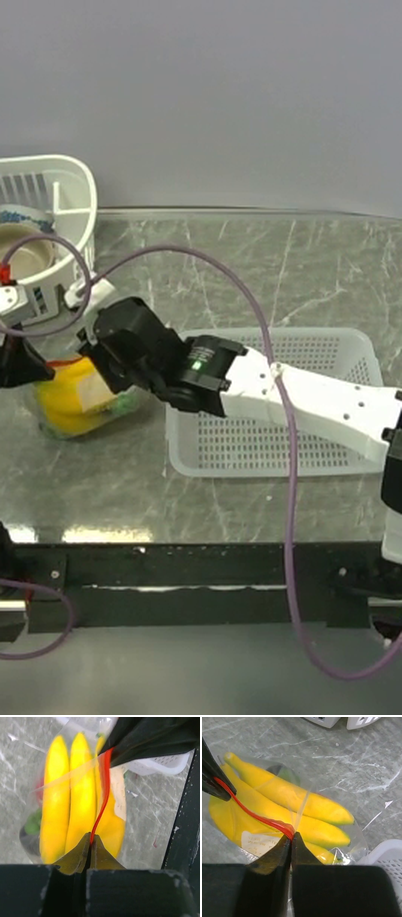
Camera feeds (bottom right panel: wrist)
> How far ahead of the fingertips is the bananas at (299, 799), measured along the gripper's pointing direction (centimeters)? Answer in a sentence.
Looking down the gripper's axis, the fingertips are behind the bananas at (299, 799) by 5.6 centimeters.
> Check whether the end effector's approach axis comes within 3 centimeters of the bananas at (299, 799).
Yep.
